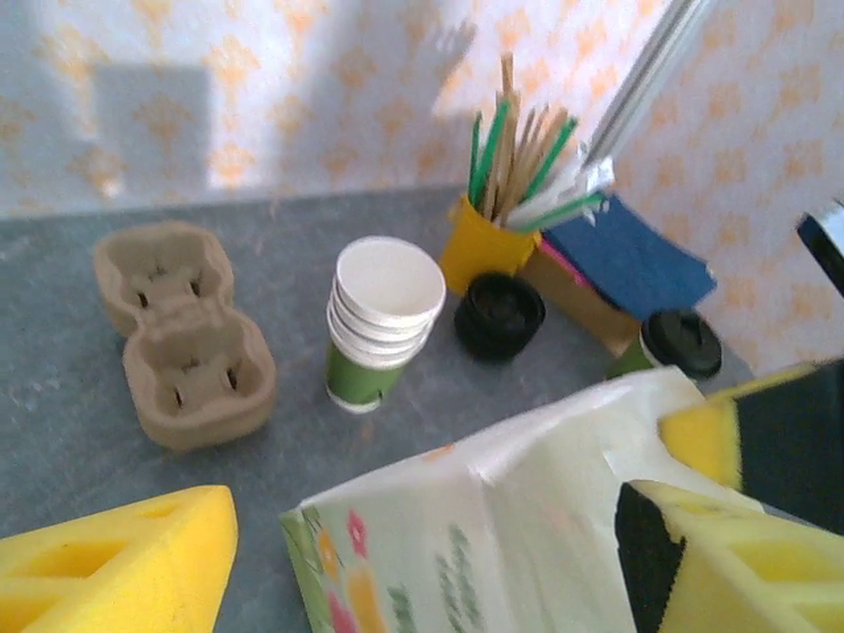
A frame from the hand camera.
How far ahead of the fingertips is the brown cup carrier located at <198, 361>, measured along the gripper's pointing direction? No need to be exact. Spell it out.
Thirty-one centimetres.

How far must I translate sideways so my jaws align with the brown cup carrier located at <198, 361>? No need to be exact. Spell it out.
Left nineteen centimetres.

